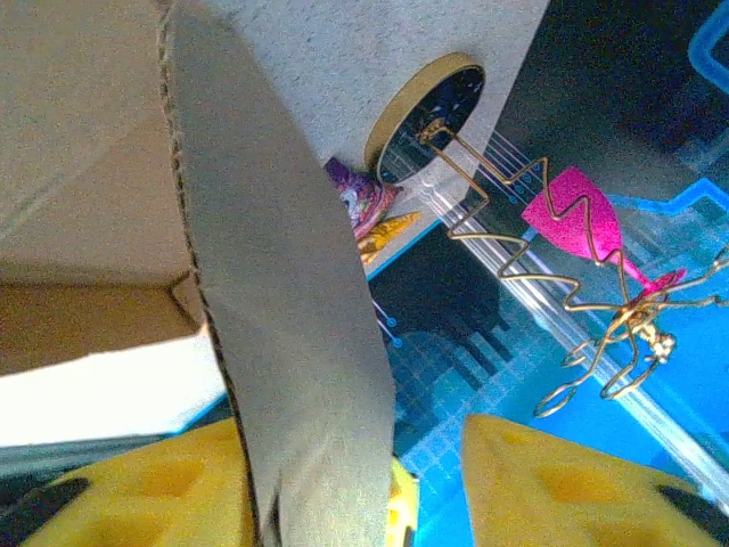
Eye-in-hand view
At what distance from the camera does pixel (592, 285) appear in mm? No need to be exact. Format: JSON Answer: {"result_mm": 755}
How far does pixel (142, 35) sit from pixel (606, 227) in mm? No need to be exact. Format: JSON Answer: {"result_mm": 468}
How far off is pixel (592, 285) from pixel (65, 309) in mm? No need to be exact. Format: JSON Answer: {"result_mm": 749}
